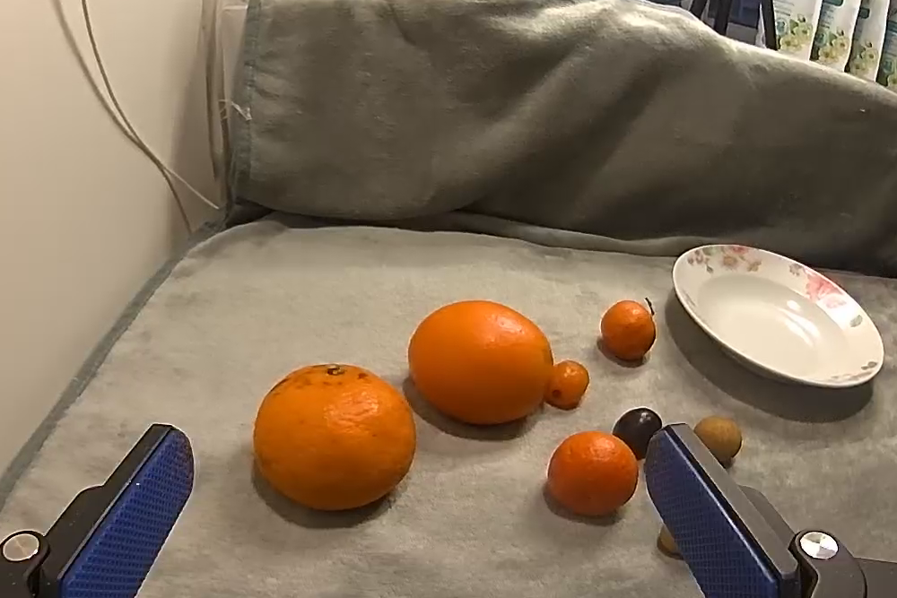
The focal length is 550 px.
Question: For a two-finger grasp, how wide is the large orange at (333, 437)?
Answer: Around 7 cm

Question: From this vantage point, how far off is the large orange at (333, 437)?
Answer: Around 21 cm

